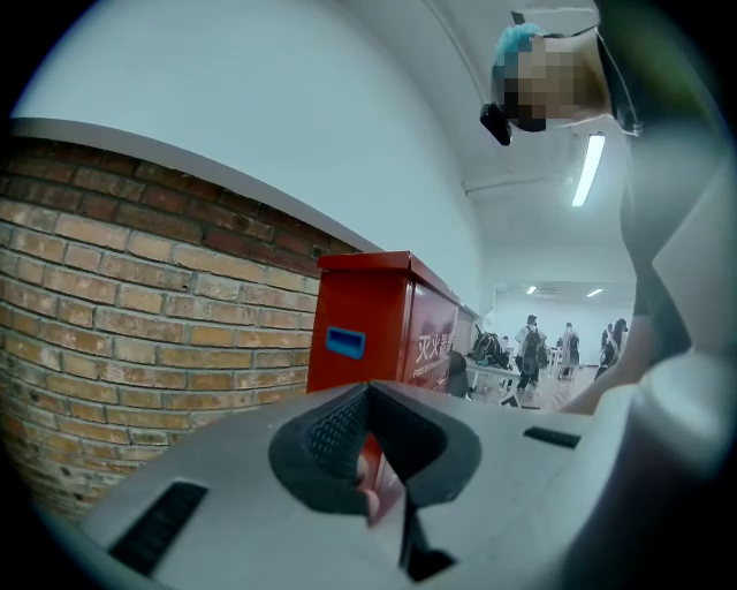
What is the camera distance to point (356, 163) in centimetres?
45.9

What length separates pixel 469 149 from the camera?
1.338 meters

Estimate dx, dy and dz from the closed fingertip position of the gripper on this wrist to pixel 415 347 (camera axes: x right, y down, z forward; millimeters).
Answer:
(57, 20, 124)

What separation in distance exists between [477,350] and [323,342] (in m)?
2.521

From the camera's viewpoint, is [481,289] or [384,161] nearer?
[384,161]

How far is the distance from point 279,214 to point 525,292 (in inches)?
192.57

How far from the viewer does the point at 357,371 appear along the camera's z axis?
0.228 meters

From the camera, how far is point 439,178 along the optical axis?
3.362 feet

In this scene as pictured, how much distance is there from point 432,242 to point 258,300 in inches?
34.17

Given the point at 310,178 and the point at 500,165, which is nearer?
the point at 310,178

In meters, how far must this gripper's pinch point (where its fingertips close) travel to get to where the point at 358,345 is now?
0.124

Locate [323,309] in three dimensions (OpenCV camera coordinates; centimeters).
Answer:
(-7.7, 2.4, 29.0)

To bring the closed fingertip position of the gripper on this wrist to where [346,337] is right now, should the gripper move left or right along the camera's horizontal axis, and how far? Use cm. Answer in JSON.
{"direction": "left", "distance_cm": 4.1}

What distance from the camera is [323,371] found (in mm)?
269

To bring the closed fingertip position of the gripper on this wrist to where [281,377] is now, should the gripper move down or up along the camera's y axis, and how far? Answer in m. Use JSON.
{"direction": "down", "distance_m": 0.189}

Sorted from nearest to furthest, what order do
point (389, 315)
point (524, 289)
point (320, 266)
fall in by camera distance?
point (389, 315)
point (320, 266)
point (524, 289)

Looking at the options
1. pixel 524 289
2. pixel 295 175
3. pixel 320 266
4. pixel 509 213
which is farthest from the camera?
pixel 524 289

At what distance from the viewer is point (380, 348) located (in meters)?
0.215

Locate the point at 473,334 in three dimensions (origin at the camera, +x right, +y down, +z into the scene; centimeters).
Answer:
(190.3, 71.4, 283.4)

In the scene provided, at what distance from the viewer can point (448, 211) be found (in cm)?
115.1

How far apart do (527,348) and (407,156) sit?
2.759m

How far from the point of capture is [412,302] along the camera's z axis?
0.728 feet

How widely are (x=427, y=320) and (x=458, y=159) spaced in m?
2.163

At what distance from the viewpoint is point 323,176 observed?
0.382 m

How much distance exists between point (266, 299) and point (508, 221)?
322.6cm

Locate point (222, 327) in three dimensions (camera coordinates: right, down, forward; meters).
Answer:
(-0.352, 0.079, 0.346)

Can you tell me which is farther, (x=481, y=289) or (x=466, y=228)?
(x=481, y=289)
